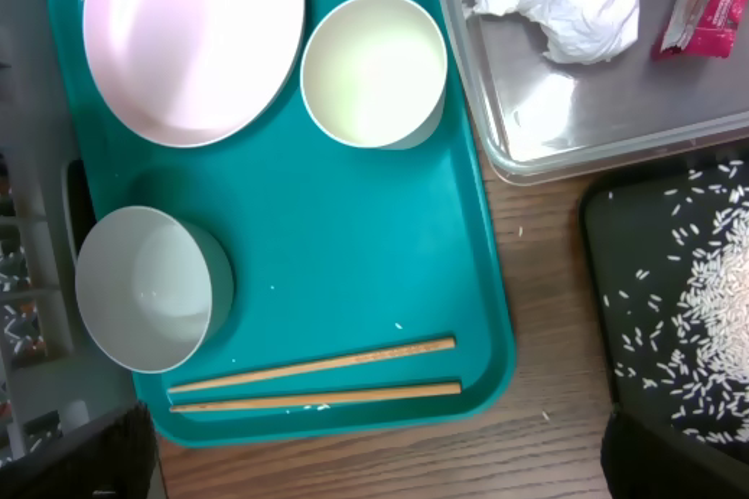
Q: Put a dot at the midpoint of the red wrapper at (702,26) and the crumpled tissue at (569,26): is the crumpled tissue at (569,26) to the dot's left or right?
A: left
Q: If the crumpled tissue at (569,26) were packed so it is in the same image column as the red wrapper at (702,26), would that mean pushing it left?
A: no
